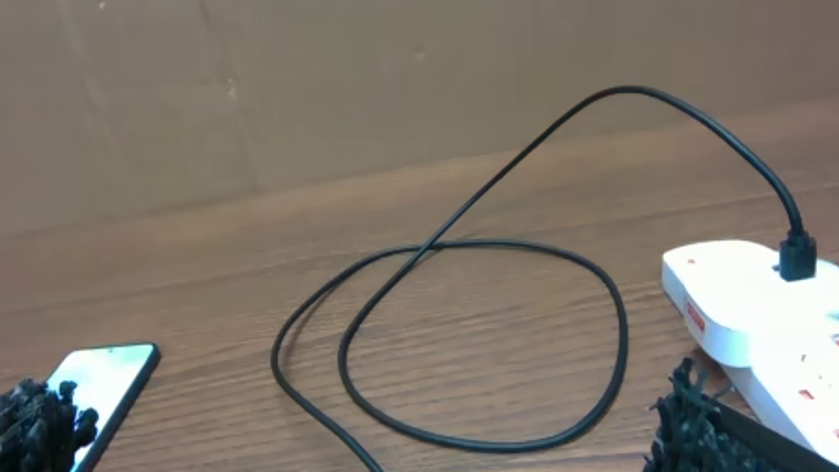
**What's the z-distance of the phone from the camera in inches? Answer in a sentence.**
The z-distance from the camera to the phone is 16.4 inches.

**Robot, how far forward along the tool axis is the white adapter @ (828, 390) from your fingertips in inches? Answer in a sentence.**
The fingertips would draw level with the white adapter @ (828, 390) after a forward move of 5.2 inches.

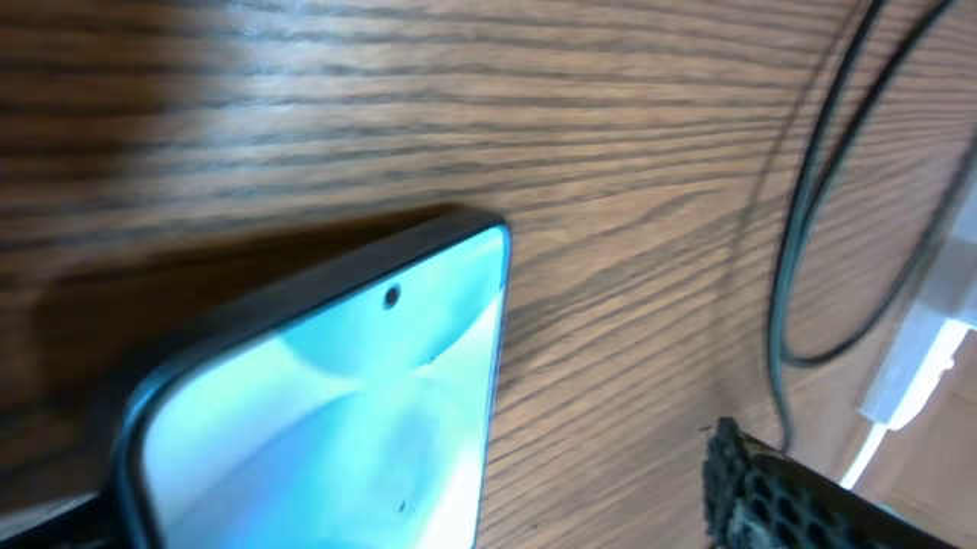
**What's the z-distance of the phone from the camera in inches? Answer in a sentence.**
The z-distance from the camera to the phone is 3.1 inches.

